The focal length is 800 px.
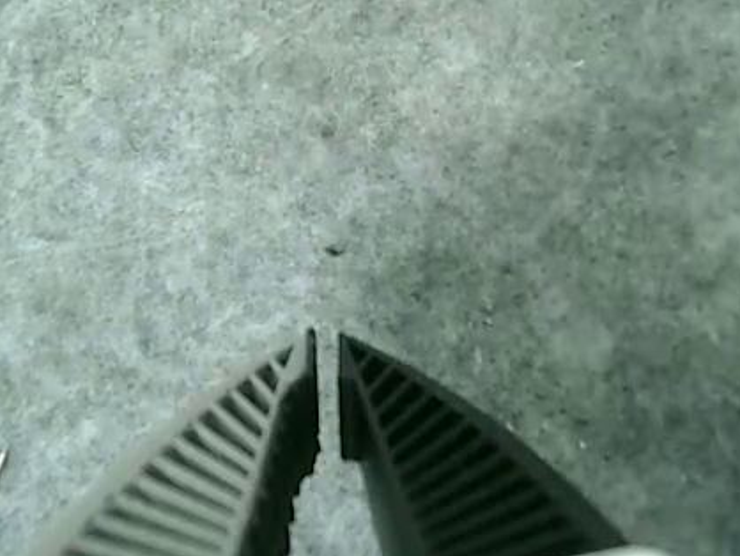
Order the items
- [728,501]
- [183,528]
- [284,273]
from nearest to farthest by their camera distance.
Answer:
[183,528] → [728,501] → [284,273]

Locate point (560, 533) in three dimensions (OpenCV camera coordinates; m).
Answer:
(0.020, 0.027, 0.085)

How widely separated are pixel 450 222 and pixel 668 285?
1.55 inches

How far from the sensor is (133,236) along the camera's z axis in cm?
16.1

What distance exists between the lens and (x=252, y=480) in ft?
0.307

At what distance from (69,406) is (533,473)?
102mm

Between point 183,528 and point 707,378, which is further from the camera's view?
point 707,378

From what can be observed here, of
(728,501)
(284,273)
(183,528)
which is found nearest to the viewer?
(183,528)

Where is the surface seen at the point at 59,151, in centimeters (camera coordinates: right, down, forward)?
(-6.5, -2.6, 16.9)

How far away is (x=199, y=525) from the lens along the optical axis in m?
0.087

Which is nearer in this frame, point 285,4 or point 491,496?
point 491,496

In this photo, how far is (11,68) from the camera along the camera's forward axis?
17.4cm

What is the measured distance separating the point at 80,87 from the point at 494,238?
93 millimetres

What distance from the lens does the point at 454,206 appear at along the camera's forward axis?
0.145 m

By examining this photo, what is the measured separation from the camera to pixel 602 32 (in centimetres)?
14.0

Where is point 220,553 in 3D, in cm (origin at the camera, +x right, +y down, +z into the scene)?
(-1.5, 2.8, 8.4)

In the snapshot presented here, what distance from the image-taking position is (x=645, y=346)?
0.135m

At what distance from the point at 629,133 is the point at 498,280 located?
0.114 feet

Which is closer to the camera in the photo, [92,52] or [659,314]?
[659,314]

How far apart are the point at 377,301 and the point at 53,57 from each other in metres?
0.089

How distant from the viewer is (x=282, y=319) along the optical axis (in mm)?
153

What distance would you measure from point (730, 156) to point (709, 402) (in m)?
0.042

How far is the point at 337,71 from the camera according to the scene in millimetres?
154
